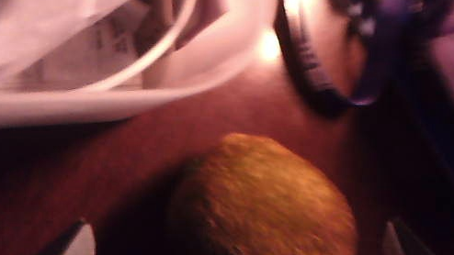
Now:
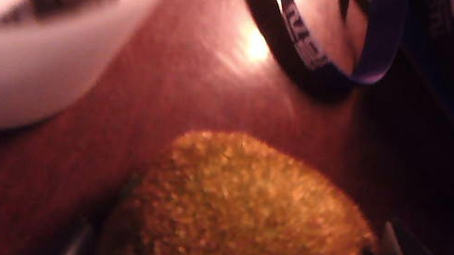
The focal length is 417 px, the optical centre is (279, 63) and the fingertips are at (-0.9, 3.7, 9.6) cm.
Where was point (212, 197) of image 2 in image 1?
[251, 178]
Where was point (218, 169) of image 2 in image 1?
[254, 160]
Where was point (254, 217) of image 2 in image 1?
[276, 192]
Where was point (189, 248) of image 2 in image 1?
[235, 205]
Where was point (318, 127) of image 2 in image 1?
[320, 135]
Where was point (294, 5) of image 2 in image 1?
[310, 42]
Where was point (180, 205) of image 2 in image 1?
[230, 180]
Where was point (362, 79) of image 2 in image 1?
[358, 101]
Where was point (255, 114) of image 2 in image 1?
[274, 122]
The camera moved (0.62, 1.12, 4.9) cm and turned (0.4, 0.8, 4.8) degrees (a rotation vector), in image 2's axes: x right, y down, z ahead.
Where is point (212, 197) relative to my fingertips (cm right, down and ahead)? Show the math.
In image 1: (251, 178)
Lens distortion: small
Corrected for the turn = (251, 178) rotated by (-0.4, -0.8, -4.8) degrees = (255, 183)
Shift in x = 255 - 212 = 43 px
Pixels from centre = 255 - 279 = -24 px
Depth = (focal length * move right - pixels from centre * move ahead) / shift = (417 * 0.62 - (-24) * 4.9) / 43 = (258.54 - (-117.6)) / 43 = 376.14 / 43 = 8.7 cm
Right of the camera = (x - centre x) * depth / focal length = (212 - 279) * 8.7 / 417 = -1.4 cm
Down from the camera = (y - centre y) * depth / focal length = (197 - 63) * 8.7 / 417 = 2.8 cm
From the fingertips = (right, down, depth) - fingertips = (-1.4, 2.8, 8.7) - (-0.9, 3.7, 9.6) = (-0.5, -0.9, -0.9) cm
Between the fingers? maybe
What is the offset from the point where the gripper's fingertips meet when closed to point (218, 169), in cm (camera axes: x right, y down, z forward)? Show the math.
In image 1: (254, 160)
Lens distortion: small
Corrected for the turn = (254, 160) rotated by (-0.4, -0.8, -4.8) degrees = (256, 165)
Shift in x = 256 - 218 = 38 px
Pixels from centre = 256 - 279 = -23 px
Depth = (focal length * move right - pixels from centre * move ahead) / shift = (417 * 0.62 - (-23) * 4.9) / 38 = (258.54 - (-112.7)) / 38 = 371.24 / 38 = 9.8 cm
Right of the camera = (x - centre x) * depth / focal length = (218 - 279) * 9.8 / 417 = -1.4 cm
Down from the camera = (y - centre y) * depth / focal length = (169 - 63) * 9.8 / 417 = 2.5 cm
From the fingertips = (right, down, depth) - fingertips = (-1.4, 2.5, 9.8) - (-0.9, 3.7, 9.6) = (-0.5, -1.2, 0.2) cm
Between the fingers? maybe
